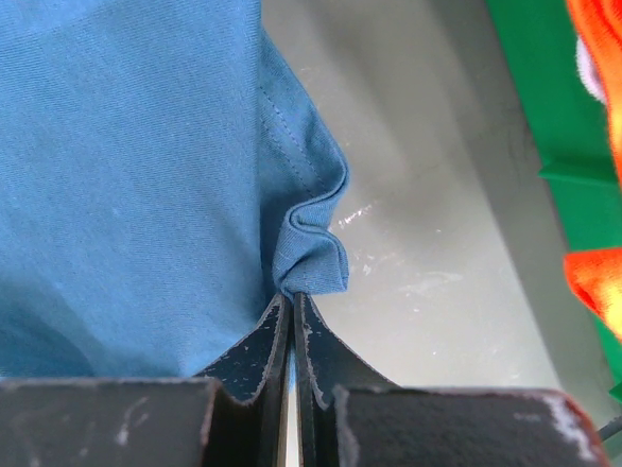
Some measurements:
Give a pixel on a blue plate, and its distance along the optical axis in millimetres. I can't find the blue plate in this picture.
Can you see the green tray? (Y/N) Y
